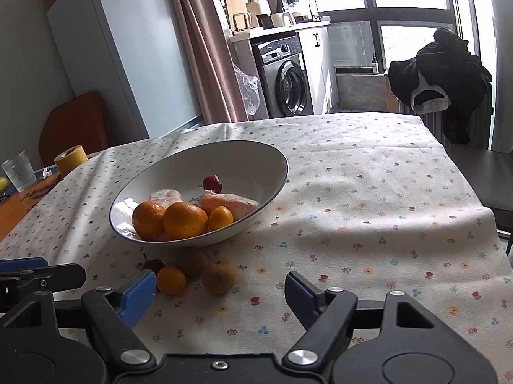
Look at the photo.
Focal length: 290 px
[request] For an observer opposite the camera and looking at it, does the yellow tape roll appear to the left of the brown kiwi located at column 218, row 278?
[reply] no
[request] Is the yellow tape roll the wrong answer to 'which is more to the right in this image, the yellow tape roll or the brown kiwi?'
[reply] yes
